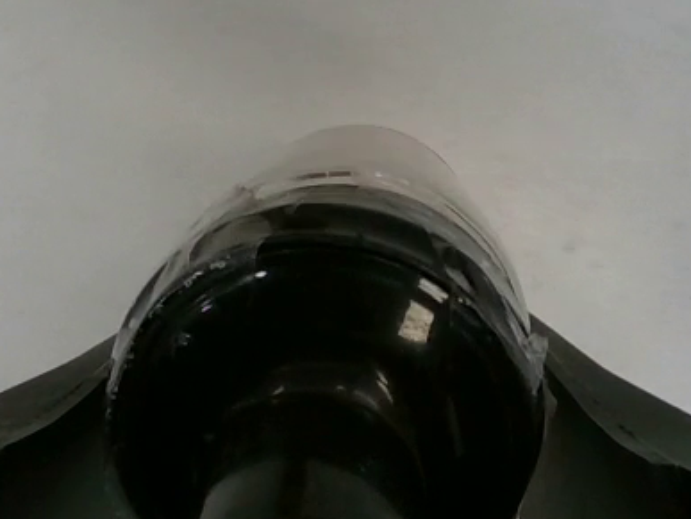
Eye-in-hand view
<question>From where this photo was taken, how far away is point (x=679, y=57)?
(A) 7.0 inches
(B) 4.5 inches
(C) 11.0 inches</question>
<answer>(C) 11.0 inches</answer>
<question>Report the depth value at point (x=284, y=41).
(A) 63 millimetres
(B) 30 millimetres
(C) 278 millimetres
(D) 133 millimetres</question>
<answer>(C) 278 millimetres</answer>
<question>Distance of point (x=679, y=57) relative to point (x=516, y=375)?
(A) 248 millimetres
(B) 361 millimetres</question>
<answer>(A) 248 millimetres</answer>
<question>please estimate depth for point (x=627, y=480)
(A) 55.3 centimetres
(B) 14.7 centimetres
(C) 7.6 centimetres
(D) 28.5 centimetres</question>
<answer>(C) 7.6 centimetres</answer>
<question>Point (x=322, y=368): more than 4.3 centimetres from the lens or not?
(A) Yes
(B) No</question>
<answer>(A) Yes</answer>
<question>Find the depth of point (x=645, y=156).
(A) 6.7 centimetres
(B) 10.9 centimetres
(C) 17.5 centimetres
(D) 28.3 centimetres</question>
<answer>(D) 28.3 centimetres</answer>
